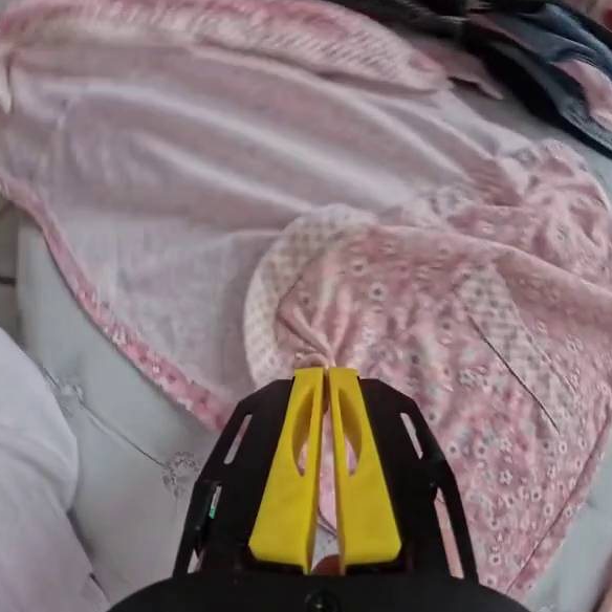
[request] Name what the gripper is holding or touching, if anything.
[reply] Pink floral fabric
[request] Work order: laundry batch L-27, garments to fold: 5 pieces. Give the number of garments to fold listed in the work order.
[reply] 5 pieces
[request] How far back from the lens is the point at x=395, y=284?
[reply] I'd say 21.1 centimeters.
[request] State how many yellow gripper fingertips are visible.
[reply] There are two yellow fingertips.
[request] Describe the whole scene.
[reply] A gripper with yellow fingertips and black arms reaches over a pink floral garment with a paler pink side, spread on a light-coloured padded surface. Dark and bluish fabric lies at the upper right, and white fabric is at the lower left.
